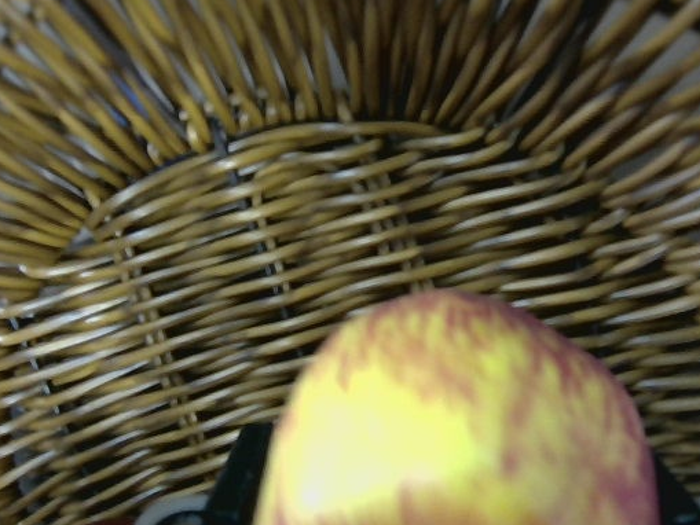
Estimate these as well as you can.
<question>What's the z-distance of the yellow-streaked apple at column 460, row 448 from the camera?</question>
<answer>About 10.0cm from the camera.</answer>
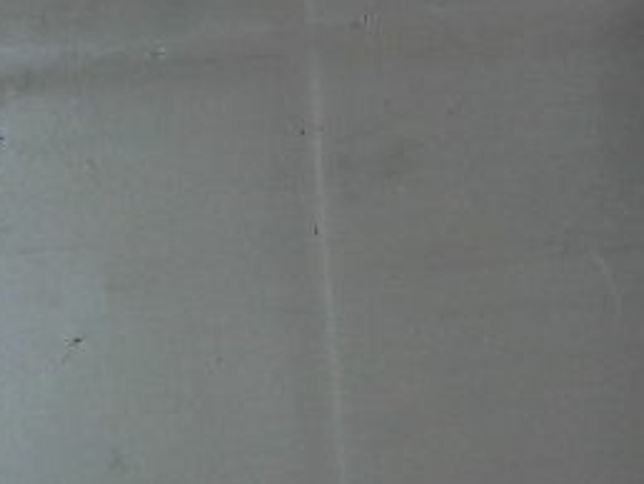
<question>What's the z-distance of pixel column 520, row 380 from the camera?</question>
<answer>About 46.0cm from the camera.</answer>
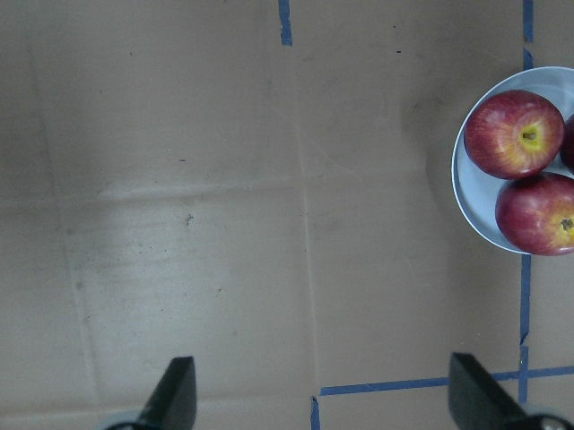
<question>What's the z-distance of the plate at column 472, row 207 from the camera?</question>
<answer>About 42.5cm from the camera.</answer>
